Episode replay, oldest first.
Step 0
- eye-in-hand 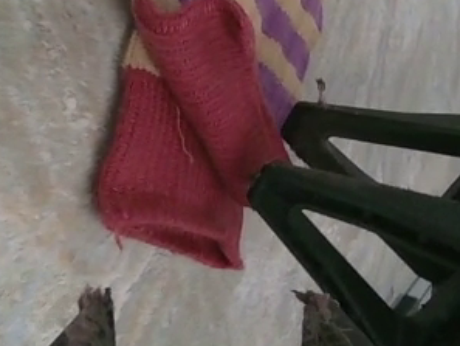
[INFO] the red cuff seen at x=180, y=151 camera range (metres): 0.176
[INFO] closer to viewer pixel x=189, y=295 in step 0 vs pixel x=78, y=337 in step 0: pixel x=78, y=337 in step 0
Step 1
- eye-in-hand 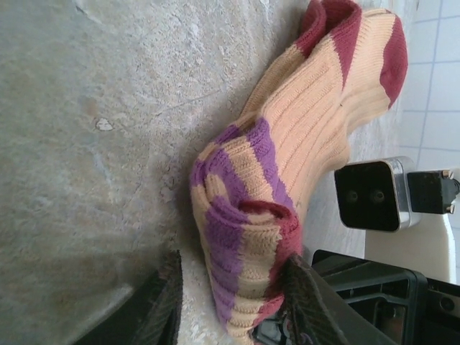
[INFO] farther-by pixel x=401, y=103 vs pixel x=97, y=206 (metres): 0.343
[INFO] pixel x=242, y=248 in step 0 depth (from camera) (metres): 0.239
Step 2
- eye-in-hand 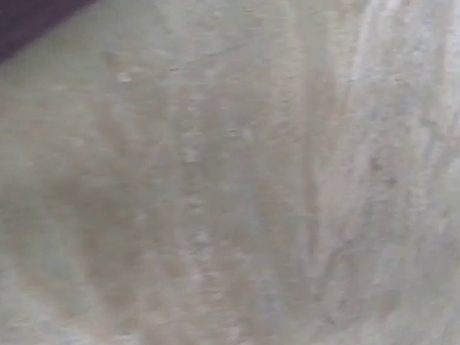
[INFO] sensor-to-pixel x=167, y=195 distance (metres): 0.149
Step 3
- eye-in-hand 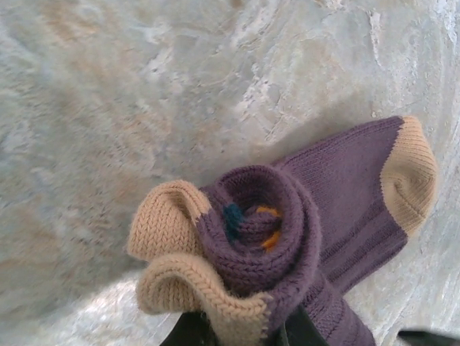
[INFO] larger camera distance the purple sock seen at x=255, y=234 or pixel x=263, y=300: purple sock seen at x=255, y=234
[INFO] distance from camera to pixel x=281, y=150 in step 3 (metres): 0.129
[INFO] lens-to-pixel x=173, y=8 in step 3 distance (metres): 0.097
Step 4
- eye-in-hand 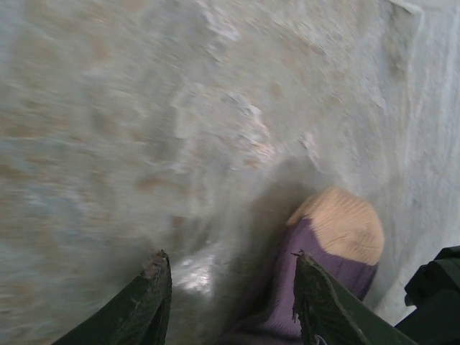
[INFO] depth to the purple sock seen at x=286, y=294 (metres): 0.117
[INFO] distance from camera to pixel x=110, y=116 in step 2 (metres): 0.139
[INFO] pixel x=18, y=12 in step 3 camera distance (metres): 0.077
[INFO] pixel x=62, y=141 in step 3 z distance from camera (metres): 0.087
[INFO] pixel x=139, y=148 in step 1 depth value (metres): 0.080
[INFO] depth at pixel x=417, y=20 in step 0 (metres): 0.365
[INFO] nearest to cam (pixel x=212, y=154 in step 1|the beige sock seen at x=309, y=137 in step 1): pixel x=212, y=154 in step 1
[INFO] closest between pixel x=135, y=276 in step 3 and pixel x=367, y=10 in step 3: pixel x=135, y=276 in step 3
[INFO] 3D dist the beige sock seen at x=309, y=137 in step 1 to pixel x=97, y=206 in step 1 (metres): 0.098
